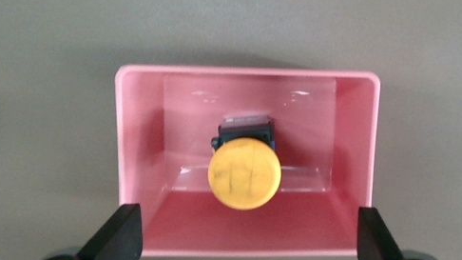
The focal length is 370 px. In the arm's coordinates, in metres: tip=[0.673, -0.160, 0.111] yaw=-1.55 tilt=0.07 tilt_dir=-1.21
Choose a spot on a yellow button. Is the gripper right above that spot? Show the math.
Yellow button: at (245, 174)
Going straight down, the gripper lands at: (252, 189)
Gap right in the image: about -0.004 m
Gap up in the image: about 0.008 m
Image right, in the arm's axes = (cos(yaw), sin(yaw)) = (cos(-1.55), sin(-1.55)) = (0.021, -1.000)
Image up, in the arm's axes = (-sin(yaw), cos(yaw)) = (1.000, 0.021)
Move = gap right * image right + gap up * image up = -0.004 * (0.021, -1.000) + 0.008 * (1.000, 0.021) = (0.008, 0.004) m
Target = tip + move = (0.673, -0.160) + (0.008, 0.004) = (0.681, -0.156) m
Length of the move = sqrt(0.008^2 + 0.004^2) = 0.009 m
Lined up (within 0.02 m)? 0.009 < 0.02, so yes
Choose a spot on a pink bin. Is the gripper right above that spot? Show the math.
Pink bin: at (132, 136)
Going straight down, the gripper lands at: (252, 189)
Gap right in the image: about -0.069 m
Gap up in the image: about 0.024 m
Image right, in the arm's axes = (cos(yaw), sin(yaw)) = (cos(-1.55), sin(-1.55)) = (0.021, -1.000)
Image up, in the arm's axes = (-sin(yaw), cos(yaw)) = (1.000, 0.021)
Move = gap right * image right + gap up * image up = -0.069 * (0.021, -1.000) + 0.024 * (1.000, 0.021) = (0.023, 0.070) m
Target = tip + move = (0.673, -0.160) + (0.023, 0.070) = (0.696, -0.090) m
Length of the move = sqrt(0.023^2 + 0.070^2) = 0.074 m
Lined up (within 0.02 m)? 0.074 >= 0.02, so no
